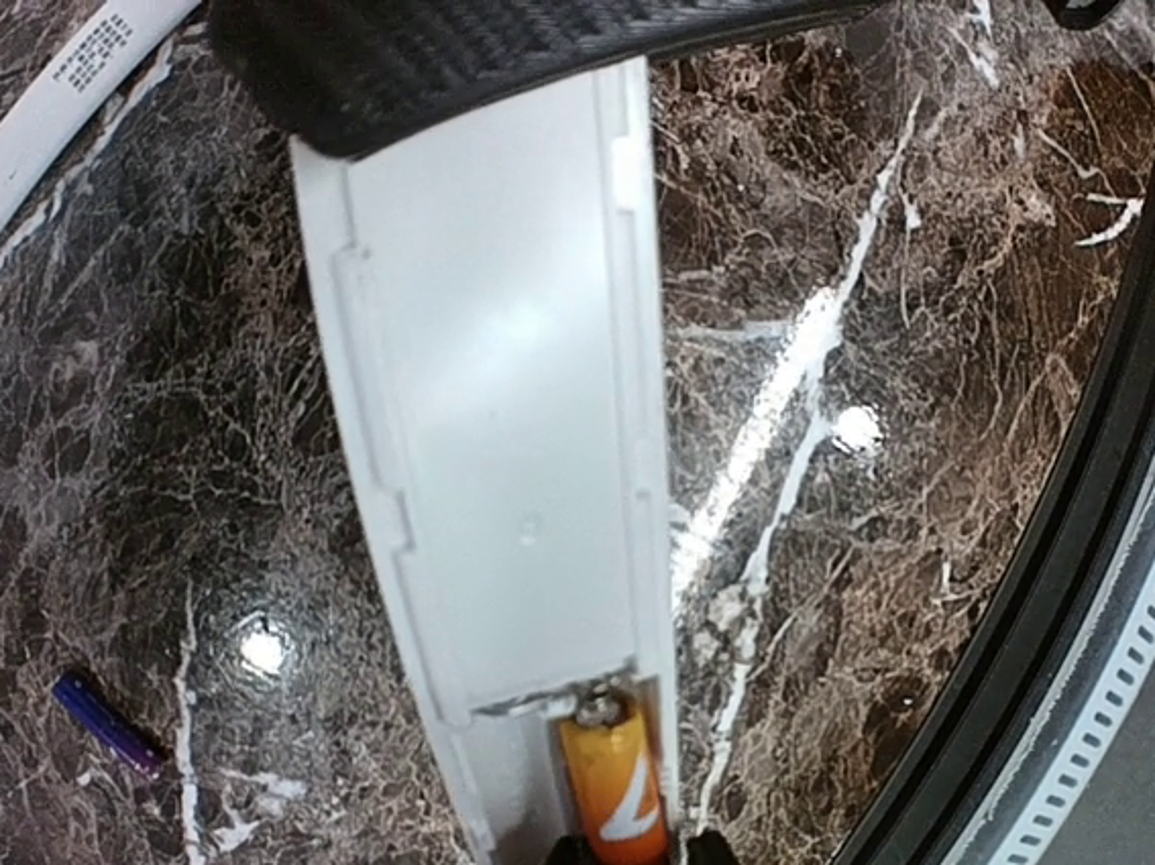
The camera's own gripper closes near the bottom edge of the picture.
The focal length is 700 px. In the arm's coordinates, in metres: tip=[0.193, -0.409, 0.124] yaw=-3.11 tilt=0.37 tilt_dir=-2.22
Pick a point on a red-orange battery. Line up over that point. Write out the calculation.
Red-orange battery: pixel (608, 747)
Where the gripper would land: (547, 634)
Gap right in the picture ≈ -0.007 m, ignoring height (the point only appears right of the landing spot because of the viewpoint)
Gap up in the picture ≈ 0.026 m, ignoring height (the point only appears below the landing spot because of the viewpoint)
Picture right, in the arm's axes = (cos(yaw), sin(yaw)) = (cos(-3.11), sin(-3.11)) = (-1.000, -0.032)
Picture up, in the arm's axes = (-sin(yaw), cos(yaw)) = (0.032, -1.000)
Move = gap right × picture right + gap up × picture up = -0.007 × (-1.000, -0.032) + 0.026 × (0.032, -1.000) = (0.008, -0.026) m
Target = tip + move = (0.193, -0.409) + (0.008, -0.026) = (0.201, -0.435) m
Distance to move = √(0.008² + (-0.026)²) = 0.027 m
Lined up already (within 0.02 m)? 0.027 ≥ 0.02, so no
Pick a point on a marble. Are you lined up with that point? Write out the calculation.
Marble: pixel (178, 548)
Where the gripper would land: (547, 634)
Gap right in the picture ≈ -0.106 m
Gap up in the picture ≈ 0.030 m
Picture right, in the arm's axes = (cos(yaw), sin(yaw)) = (cos(-3.11), sin(-3.11)) = (-1.000, -0.032)
Picture up, in the arm's axes = (-sin(yaw), cos(yaw)) = (0.032, -1.000)
Move = gap right × picture right + gap up × picture up = -0.106 × (-1.000, -0.032) + 0.030 × (0.032, -1.000) = (0.107, -0.027) m
Target = tip + move = (0.193, -0.409) + (0.107, -0.027) = (0.300, -0.436) m
Distance to move = √(0.107² + (-0.027)²) = 0.110 m
Lined up (within 0.02 m)? 0.110 ≥ 0.02, so no
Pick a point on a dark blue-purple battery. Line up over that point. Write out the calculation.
Dark blue-purple battery: pixel (74, 690)
Where the gripper would land: (547, 634)
Gap right in the picture ≈ -0.149 m
Gap up in the picture ≈ -0.011 m
Picture right, in the arm's axes = (cos(yaw), sin(yaw)) = (cos(-3.11), sin(-3.11)) = (-1.000, -0.032)
Picture up, in the arm's axes = (-sin(yaw), cos(yaw)) = (0.032, -1.000)
Move = gap right × picture right + gap up × picture up = -0.149 × (-1.000, -0.032) + (-0.011) × (0.032, -1.000) = (0.149, 0.016) m
Target = tip + move = (0.193, -0.409) + (0.149, 0.016) = (0.342, -0.393) m
Distance to move = √(0.149² + 0.016²) = 0.150 m
Lined up already (within 0.02 m)? 0.150 ≥ 0.02, so no
